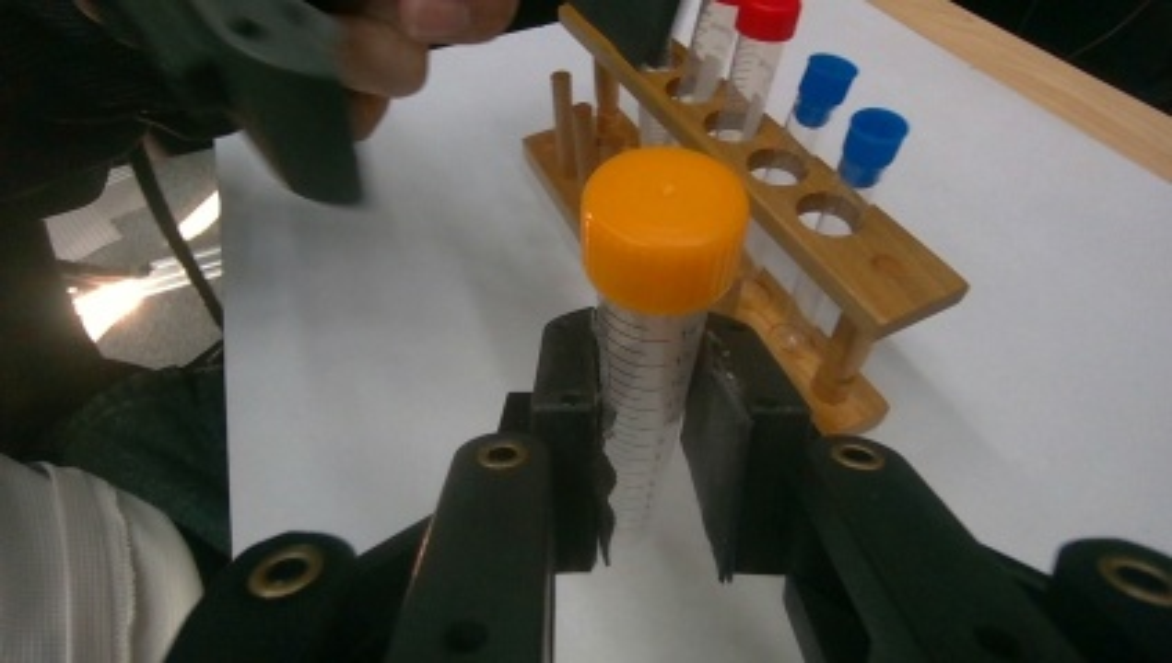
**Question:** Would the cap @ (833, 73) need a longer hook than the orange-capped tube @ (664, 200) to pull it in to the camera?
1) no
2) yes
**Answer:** 2

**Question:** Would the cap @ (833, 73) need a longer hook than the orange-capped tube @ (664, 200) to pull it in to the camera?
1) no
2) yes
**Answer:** 2

